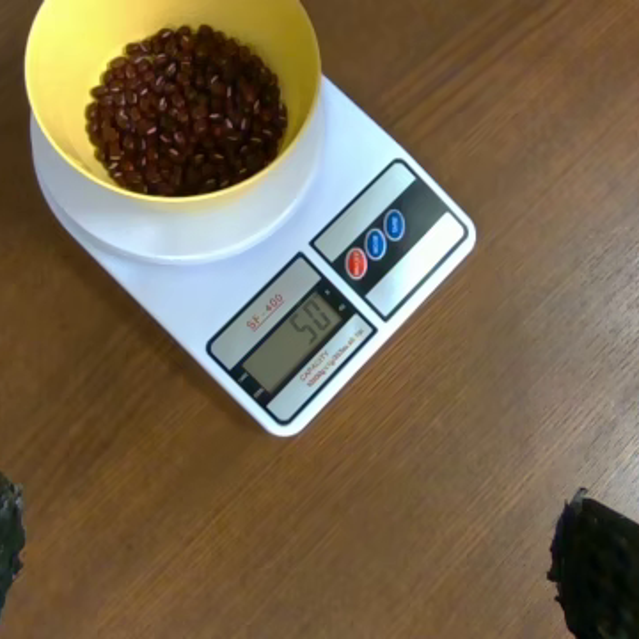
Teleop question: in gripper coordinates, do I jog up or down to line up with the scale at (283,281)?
You'd move down.

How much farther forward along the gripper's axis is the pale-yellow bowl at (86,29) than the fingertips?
I'd say 8.5 inches.

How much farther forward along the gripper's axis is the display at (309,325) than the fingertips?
I'd say 7.3 inches.

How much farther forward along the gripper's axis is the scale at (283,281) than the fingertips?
I'd say 7.7 inches.

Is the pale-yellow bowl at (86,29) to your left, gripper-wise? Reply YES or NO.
YES

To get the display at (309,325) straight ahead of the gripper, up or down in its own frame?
Shift down.

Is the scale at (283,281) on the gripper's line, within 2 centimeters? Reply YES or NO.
NO

